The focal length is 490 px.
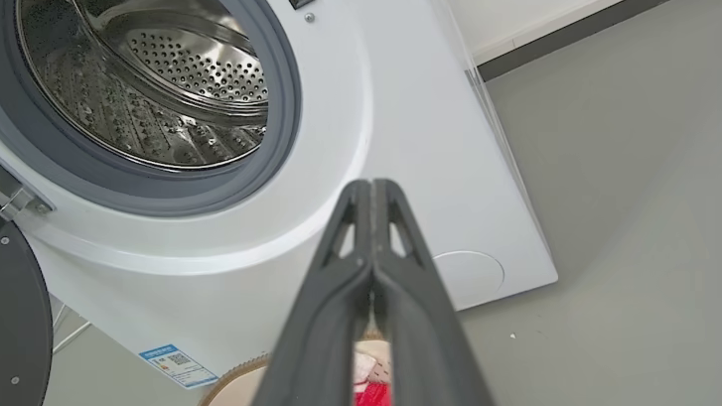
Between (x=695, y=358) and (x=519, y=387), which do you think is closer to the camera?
(x=695, y=358)

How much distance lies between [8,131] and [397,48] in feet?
1.406

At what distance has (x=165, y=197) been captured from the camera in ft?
1.925

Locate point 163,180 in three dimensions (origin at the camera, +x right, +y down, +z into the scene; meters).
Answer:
(-0.248, -0.029, 0.613)

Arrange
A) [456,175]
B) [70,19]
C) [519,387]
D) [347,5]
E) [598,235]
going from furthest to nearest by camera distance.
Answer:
[70,19] > [598,235] > [519,387] > [456,175] > [347,5]

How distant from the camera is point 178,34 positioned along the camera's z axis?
82.3cm

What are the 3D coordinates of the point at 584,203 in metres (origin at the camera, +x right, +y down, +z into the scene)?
(0.330, 0.001, 0.729)

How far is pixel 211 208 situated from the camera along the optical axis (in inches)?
22.71

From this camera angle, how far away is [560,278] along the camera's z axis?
0.665m

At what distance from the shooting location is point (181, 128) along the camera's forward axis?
0.837 metres

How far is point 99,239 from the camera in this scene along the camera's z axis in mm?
620

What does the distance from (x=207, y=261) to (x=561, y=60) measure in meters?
0.802

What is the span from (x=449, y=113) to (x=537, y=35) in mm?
648

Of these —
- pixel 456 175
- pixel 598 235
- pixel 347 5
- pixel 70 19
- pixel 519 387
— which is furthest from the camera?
pixel 70 19

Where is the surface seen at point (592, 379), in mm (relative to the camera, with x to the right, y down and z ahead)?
(259, 198, 562)

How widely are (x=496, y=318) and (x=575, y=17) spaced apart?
65.1cm

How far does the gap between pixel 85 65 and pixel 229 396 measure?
22.93 inches

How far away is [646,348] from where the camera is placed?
0.554 m

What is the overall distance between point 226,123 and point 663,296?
0.704 meters

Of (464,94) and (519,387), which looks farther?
(519,387)

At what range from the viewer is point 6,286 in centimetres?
53.8

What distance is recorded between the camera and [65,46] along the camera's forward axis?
0.763 m

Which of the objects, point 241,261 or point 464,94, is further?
point 241,261
